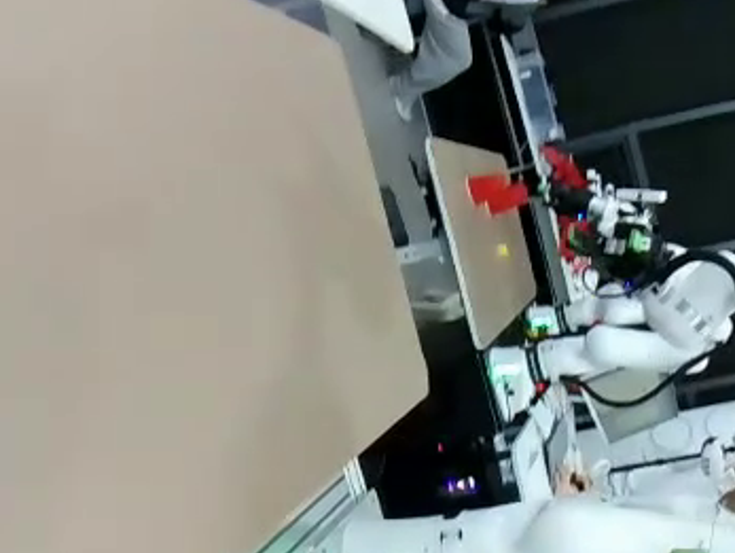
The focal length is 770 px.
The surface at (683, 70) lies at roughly 3.39 meters from the camera.
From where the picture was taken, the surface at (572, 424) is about 3.14 meters away.
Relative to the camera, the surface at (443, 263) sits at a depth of 2.38 meters.
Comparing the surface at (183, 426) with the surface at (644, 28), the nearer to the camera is the surface at (183, 426).
